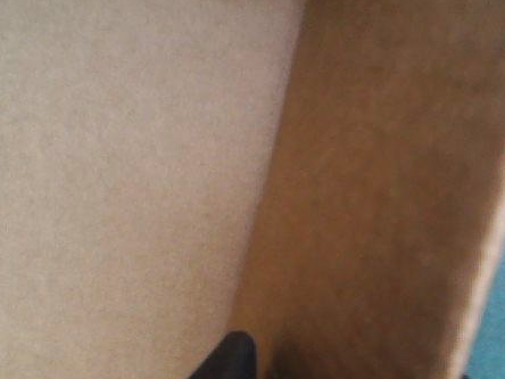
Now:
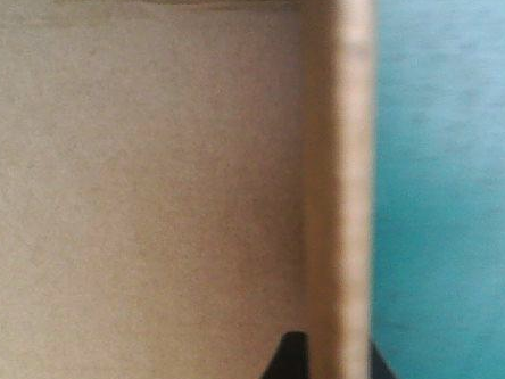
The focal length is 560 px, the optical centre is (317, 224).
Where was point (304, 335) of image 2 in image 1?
on the gripper
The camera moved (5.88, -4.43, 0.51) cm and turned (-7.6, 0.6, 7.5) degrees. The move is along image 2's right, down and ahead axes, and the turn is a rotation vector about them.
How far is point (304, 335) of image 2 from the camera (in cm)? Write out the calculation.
In image 1: it moves with the camera, so can't triangulate
Estimated depth: about 11.5 cm
